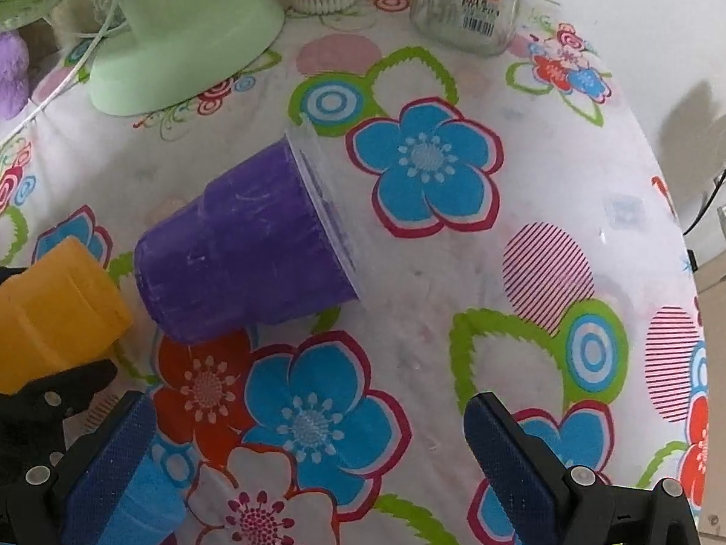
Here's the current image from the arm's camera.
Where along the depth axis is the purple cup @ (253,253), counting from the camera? 11.2 centimeters, roughly.
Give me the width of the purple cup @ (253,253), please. Somewhere near 5.3 centimeters.
